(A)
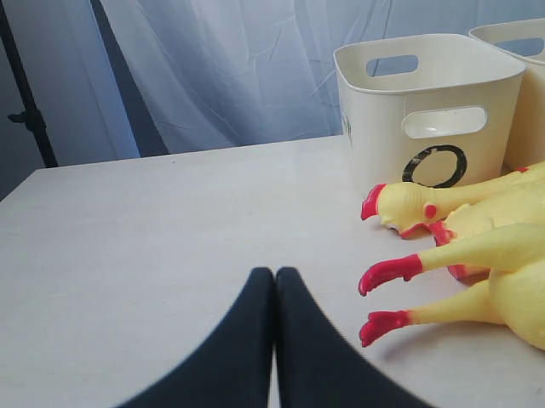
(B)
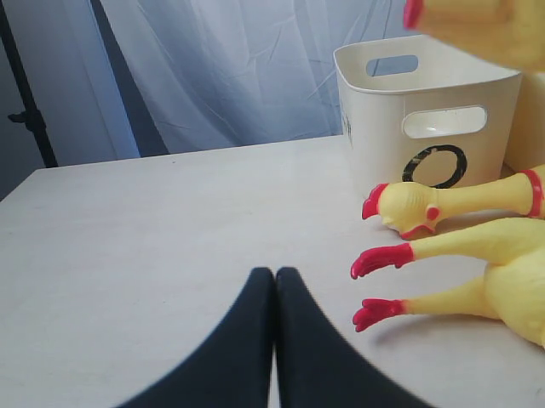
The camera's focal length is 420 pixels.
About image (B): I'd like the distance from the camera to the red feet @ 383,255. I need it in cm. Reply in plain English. The red feet @ 383,255 appears at a camera distance of 30.1 centimeters.
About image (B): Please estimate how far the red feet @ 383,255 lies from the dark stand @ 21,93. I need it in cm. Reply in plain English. In the real scene, the red feet @ 383,255 and the dark stand @ 21,93 are separated by 72.6 centimeters, point to point.
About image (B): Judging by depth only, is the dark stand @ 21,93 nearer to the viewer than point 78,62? yes
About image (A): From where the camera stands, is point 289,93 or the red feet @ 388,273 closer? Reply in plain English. Of point 289,93 and the red feet @ 388,273, the one in front from the camera's view is the red feet @ 388,273.
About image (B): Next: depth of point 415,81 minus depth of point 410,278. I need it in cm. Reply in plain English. Behind point 410,278, at a greater camera distance, sits point 415,81, by 24.5 centimeters.
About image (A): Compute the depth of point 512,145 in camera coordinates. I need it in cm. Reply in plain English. From the look of it, point 512,145 is 49.7 centimeters from the camera.
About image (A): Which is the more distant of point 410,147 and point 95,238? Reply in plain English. Between point 410,147 and point 95,238, the one lying at greater depth is point 95,238.
